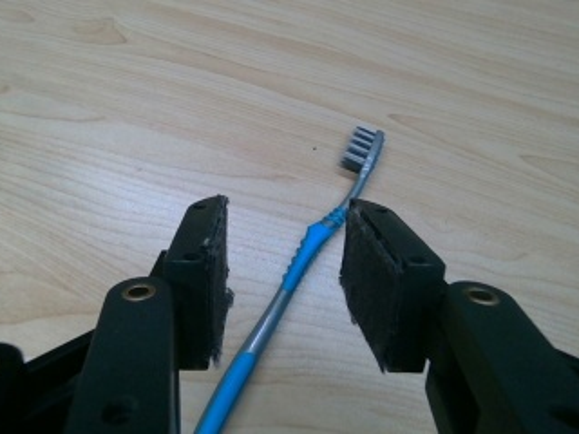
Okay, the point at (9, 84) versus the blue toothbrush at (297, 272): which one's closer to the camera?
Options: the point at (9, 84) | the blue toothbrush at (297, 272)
the blue toothbrush at (297, 272)
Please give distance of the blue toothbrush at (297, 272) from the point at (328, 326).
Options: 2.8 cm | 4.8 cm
2.8 cm
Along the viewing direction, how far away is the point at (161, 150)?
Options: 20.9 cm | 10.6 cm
20.9 cm
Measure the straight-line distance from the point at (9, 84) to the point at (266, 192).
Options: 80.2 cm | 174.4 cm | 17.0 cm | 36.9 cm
17.0 cm
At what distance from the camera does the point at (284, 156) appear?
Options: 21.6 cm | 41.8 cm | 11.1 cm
21.6 cm
